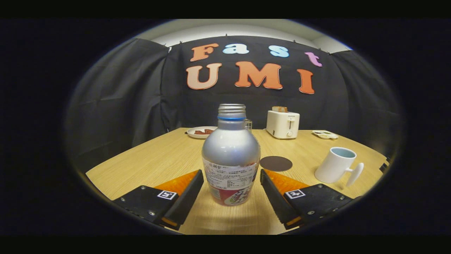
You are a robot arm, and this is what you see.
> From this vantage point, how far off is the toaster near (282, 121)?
49.6 cm or so.
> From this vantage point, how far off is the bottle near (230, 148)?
11.7 cm or so.
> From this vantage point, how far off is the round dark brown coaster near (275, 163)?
30.4 cm or so.
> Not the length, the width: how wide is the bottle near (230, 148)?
I'd put it at 6.8 cm.
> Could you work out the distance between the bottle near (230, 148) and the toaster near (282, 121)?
Straight line: 46.2 cm.
